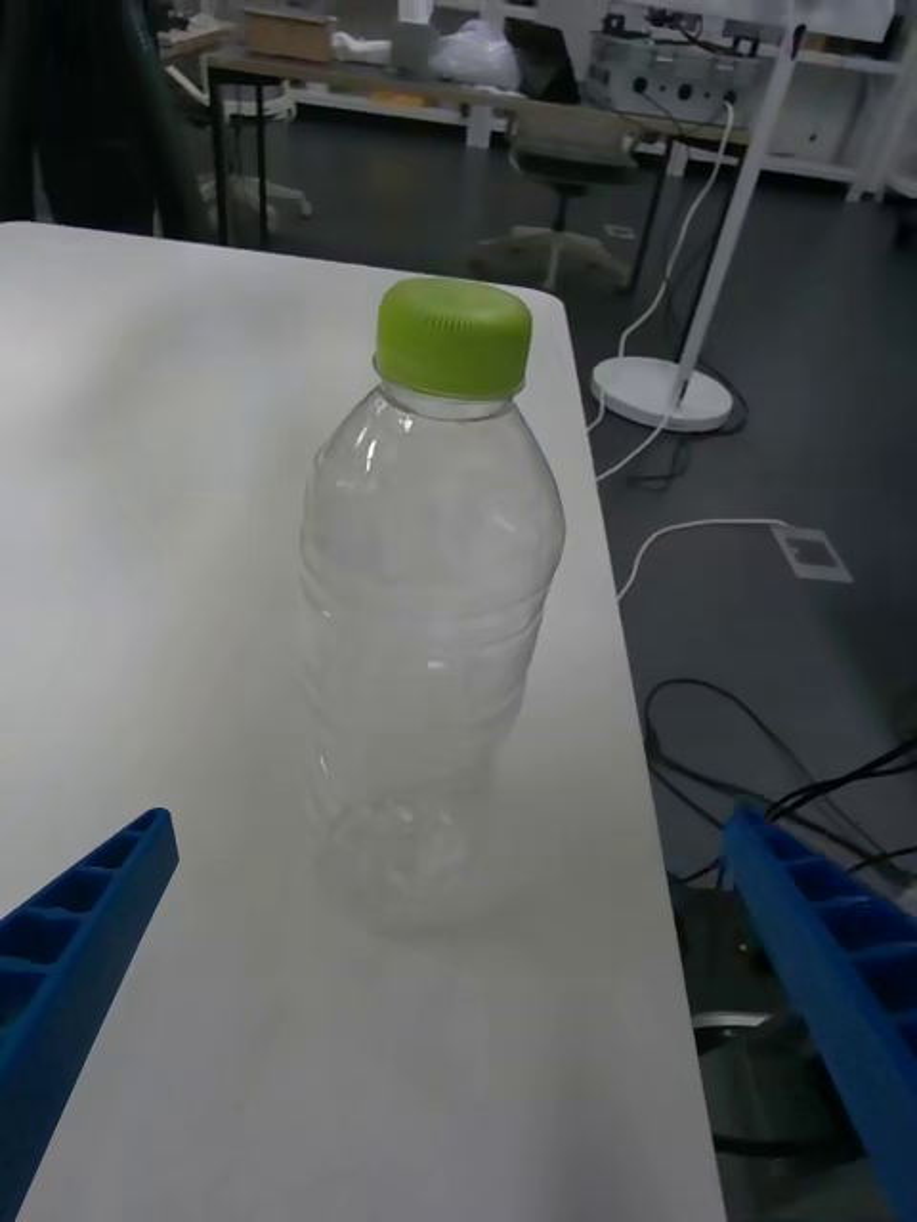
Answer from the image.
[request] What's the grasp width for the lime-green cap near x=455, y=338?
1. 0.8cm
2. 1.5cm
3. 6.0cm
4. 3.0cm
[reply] 4
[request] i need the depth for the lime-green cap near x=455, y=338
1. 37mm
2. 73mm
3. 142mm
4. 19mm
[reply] 3
